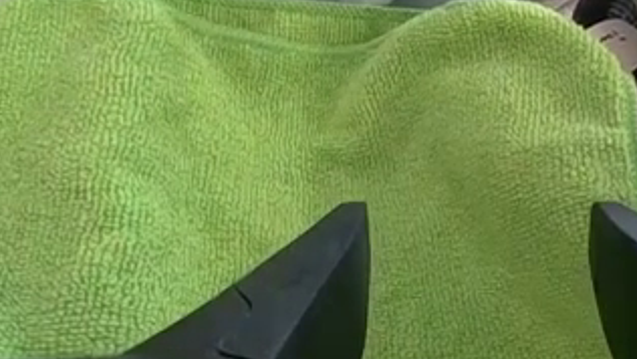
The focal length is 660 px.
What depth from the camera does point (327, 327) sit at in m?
0.079

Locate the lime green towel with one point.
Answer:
(234,158)

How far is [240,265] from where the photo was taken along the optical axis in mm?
181

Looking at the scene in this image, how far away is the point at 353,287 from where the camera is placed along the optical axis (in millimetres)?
90

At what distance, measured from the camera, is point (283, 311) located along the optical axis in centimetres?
7.0
